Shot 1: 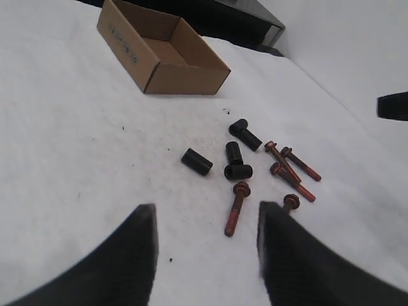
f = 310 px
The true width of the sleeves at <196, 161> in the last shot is 1.8 cm.
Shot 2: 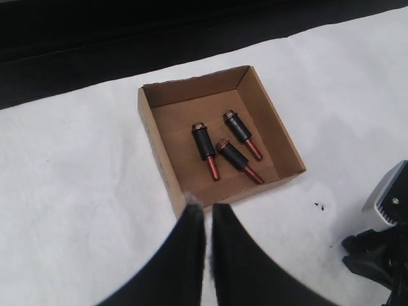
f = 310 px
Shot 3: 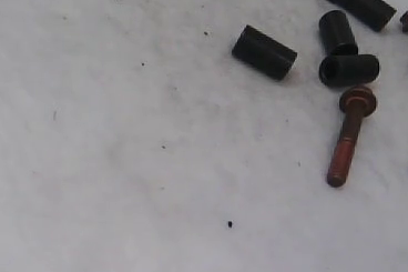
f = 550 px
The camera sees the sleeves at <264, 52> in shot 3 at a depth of 30.4 cm.
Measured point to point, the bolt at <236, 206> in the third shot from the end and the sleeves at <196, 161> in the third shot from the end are 6.4 cm apart.
